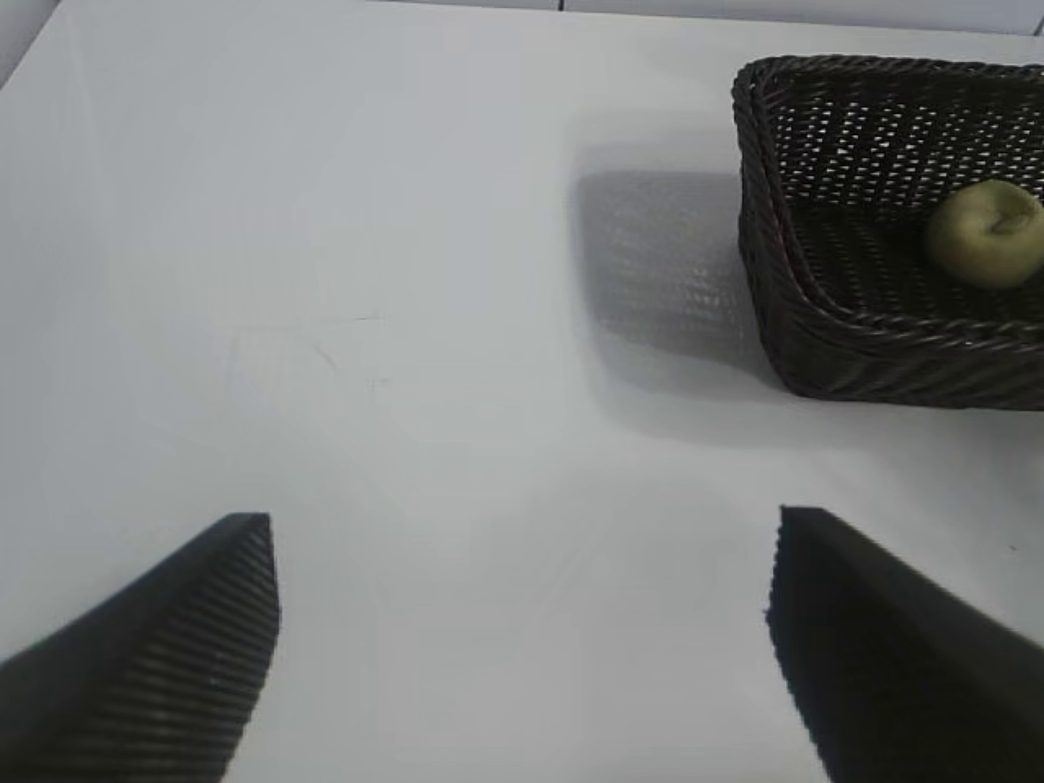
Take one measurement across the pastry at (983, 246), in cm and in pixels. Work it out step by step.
Real size ≈ 6.0 cm
Edge pixels: (983, 181), (983, 287)
Size in pixels = 287 - 181 = 106 px
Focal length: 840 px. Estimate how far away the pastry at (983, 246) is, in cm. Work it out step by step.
Distance from the camera = focal length * real size / size in pixels = 840 * 6.0 / 106 = 47.5 cm
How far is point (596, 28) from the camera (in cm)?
62.3
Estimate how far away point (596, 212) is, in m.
0.496
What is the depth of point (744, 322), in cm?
45.1
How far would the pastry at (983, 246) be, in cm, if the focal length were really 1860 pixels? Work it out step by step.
Distance from the camera = focal length * real size / size in pixels = 1860 * 6.0 / 106 = 105.3 cm
